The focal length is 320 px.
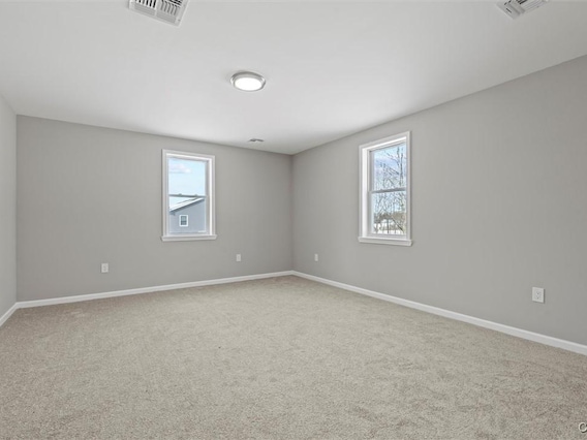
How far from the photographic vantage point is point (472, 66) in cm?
277

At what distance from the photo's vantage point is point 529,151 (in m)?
2.89

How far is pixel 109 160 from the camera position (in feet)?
14.6

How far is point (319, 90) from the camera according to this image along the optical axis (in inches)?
128

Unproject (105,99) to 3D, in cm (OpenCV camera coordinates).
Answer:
(-200, -128, 343)

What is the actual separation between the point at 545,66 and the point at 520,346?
7.71 feet

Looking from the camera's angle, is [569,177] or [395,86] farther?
[395,86]

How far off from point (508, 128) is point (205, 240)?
4254mm

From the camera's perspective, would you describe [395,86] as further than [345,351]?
Yes

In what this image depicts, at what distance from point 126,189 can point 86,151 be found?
687mm

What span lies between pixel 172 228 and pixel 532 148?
461 cm

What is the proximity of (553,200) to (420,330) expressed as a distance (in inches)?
62.7

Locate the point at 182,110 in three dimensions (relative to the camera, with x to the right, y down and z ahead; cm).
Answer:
(-130, -128, 376)

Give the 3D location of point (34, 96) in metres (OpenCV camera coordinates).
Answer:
(-2.69, -1.28, 3.33)

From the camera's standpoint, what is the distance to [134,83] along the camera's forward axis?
303 centimetres

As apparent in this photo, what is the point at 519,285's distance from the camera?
9.76ft

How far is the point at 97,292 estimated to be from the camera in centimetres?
436

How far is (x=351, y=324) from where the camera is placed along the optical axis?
3.26m

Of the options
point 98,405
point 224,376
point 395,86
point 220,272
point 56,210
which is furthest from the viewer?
point 220,272

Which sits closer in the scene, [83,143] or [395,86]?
[395,86]

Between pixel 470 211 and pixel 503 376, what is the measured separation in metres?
1.68

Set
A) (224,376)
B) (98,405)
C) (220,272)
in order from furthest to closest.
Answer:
1. (220,272)
2. (224,376)
3. (98,405)

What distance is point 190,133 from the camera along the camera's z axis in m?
4.77
